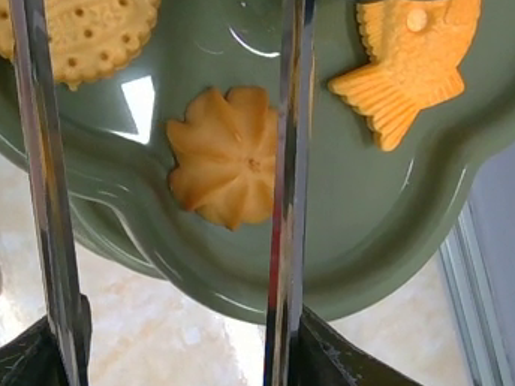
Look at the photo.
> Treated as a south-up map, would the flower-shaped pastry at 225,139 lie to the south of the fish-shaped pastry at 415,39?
no
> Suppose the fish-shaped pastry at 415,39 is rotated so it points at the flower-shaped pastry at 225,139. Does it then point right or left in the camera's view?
left
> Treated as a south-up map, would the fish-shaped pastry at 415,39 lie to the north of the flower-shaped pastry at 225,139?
no
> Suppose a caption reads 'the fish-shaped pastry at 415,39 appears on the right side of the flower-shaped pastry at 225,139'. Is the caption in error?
no
